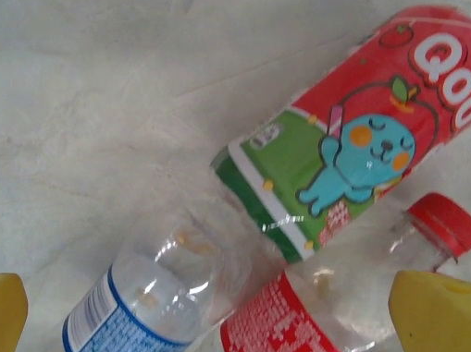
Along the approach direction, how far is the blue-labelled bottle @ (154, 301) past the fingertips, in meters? 0.050 m
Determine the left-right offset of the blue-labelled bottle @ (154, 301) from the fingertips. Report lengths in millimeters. left: 23 mm
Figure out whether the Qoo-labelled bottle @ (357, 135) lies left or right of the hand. right
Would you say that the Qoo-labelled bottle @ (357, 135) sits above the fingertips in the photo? yes
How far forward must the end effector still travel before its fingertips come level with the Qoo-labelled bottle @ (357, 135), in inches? 2.4 in
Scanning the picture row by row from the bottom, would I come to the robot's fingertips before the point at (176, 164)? yes
